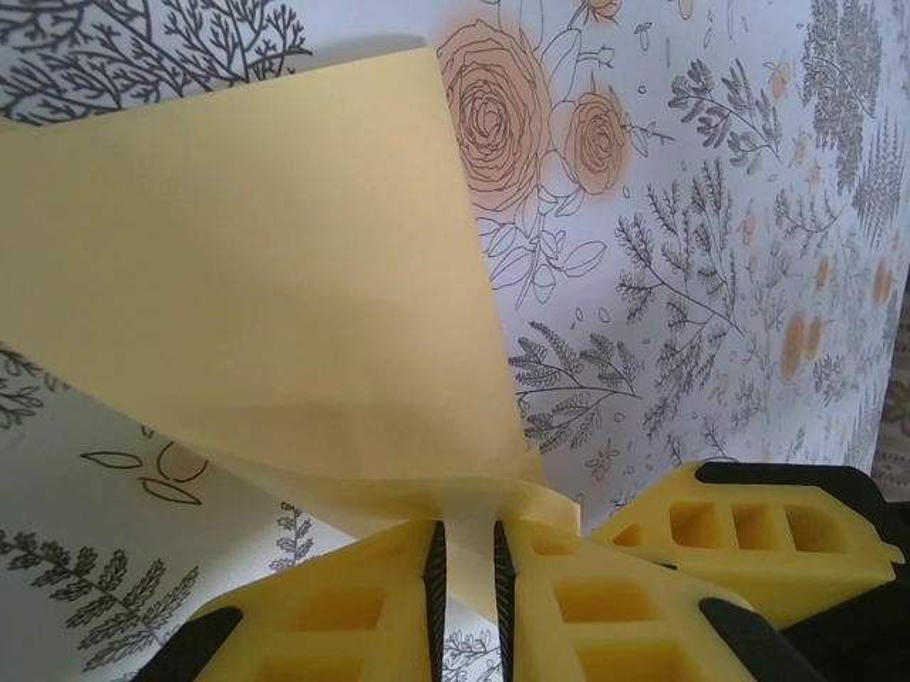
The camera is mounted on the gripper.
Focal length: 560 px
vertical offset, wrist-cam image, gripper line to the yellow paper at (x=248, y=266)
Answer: up 4.5 cm
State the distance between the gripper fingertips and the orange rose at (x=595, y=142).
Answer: 10.9 cm
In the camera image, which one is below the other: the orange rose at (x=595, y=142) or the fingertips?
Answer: the fingertips
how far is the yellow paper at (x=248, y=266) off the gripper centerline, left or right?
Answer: left 3.5 cm
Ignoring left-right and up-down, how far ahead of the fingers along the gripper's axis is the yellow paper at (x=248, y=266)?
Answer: 1.4 cm
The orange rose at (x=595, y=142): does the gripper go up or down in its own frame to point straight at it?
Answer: up
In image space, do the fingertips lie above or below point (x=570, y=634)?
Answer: above
